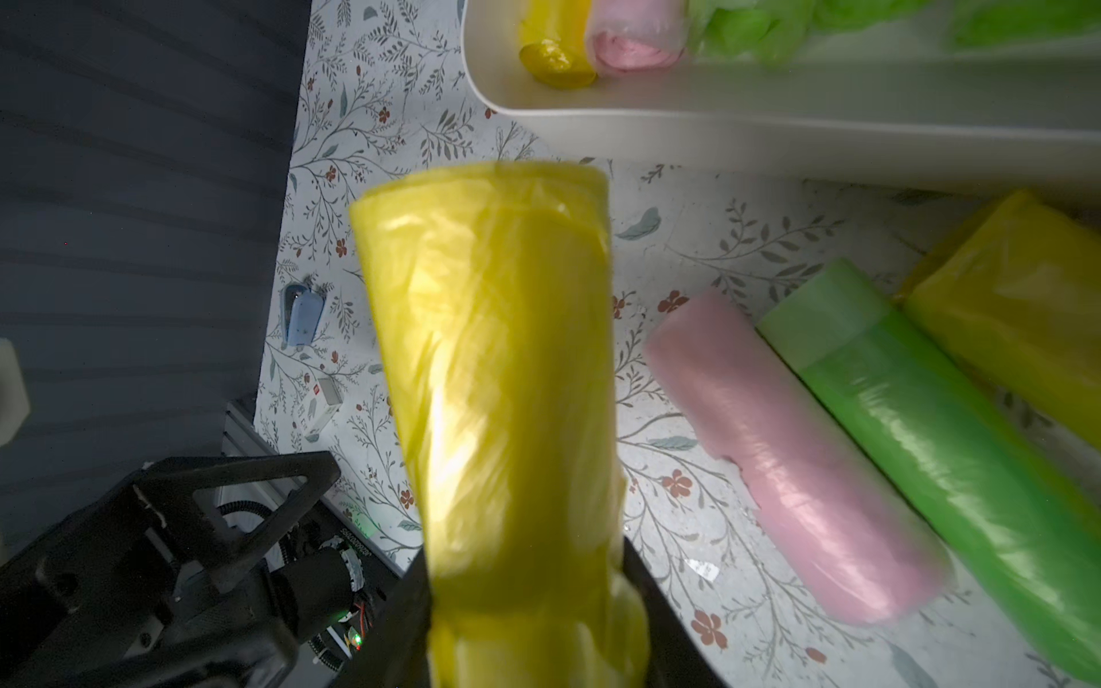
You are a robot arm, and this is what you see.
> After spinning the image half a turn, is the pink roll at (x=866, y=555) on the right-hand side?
no
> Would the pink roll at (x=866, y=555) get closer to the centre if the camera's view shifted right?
yes
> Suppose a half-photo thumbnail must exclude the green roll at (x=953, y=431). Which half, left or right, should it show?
left
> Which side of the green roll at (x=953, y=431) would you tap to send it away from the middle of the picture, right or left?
left
